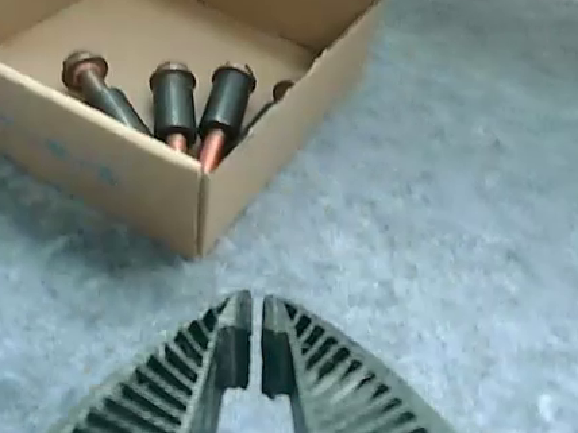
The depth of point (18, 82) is 20.2 centimeters.
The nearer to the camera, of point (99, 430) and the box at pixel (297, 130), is point (99, 430).
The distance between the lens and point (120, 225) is 23.1 centimeters.
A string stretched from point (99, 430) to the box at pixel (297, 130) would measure 18.5 centimeters.
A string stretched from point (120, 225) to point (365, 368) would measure 15.1 centimeters.
